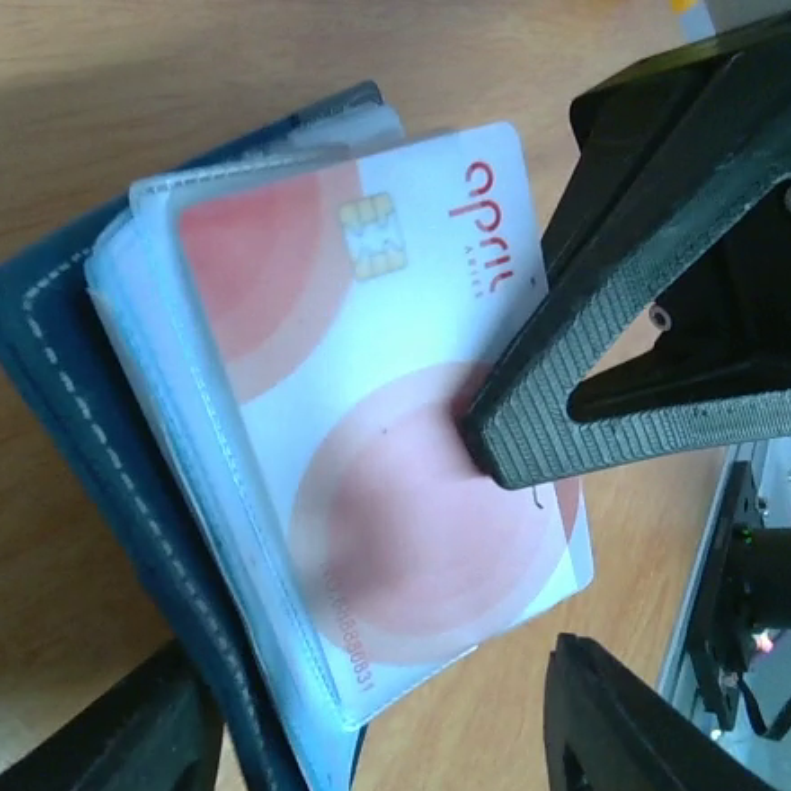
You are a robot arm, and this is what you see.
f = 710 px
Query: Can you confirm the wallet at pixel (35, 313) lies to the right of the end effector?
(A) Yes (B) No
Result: B
